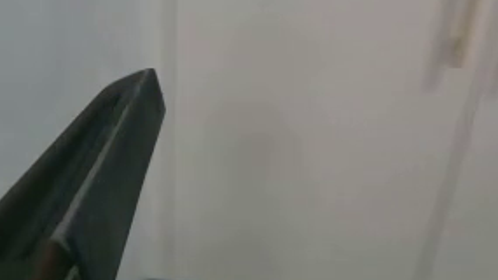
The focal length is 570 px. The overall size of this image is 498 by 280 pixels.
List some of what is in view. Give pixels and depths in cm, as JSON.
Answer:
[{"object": "double cabinet doors", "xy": [493, 16], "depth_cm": 66.7}]

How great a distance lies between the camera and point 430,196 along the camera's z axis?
0.822 metres

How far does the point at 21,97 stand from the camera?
0.523 metres

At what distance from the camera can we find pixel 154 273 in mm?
975

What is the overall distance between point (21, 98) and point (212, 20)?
10.97 inches

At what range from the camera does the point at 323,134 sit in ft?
2.598

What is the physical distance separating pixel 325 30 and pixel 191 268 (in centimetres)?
46.1

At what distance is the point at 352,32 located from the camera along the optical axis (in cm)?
70.8

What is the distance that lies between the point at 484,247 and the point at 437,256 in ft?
0.244

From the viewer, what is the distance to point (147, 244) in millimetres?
932

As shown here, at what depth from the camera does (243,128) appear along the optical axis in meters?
0.806

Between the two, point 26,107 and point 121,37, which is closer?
point 26,107

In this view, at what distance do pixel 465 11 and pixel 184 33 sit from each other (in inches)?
13.97

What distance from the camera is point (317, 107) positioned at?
2.533 ft

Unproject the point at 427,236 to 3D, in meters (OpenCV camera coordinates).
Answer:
(0.276, 0.150, 0.862)

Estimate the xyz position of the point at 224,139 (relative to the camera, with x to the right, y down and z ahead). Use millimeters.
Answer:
(-31, -2, 819)

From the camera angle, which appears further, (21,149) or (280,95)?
(280,95)
